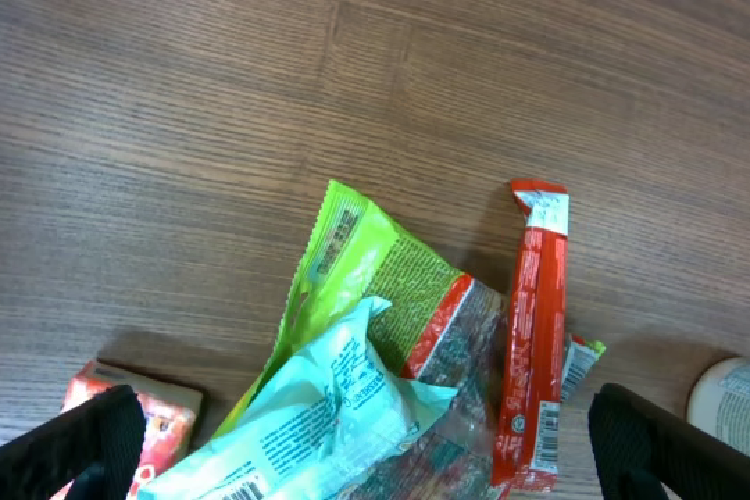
distance from fingertips to the green packet @ [365, 259]: 120 mm
